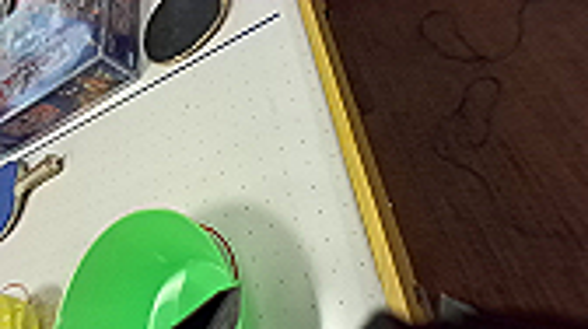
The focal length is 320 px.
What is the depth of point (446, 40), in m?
1.070
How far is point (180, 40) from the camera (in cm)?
44.6
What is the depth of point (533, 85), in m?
0.913
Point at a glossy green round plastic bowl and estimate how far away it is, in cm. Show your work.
Location: (155, 267)
Edge pixels: (78, 269), (229, 269)
Size in the image = 229 - 78 = 151 px
Physical size ≈ 13.7 cm
Depth = focal length · physical size / size in the image = 320 · 13.7 / 151 = 29.0 cm
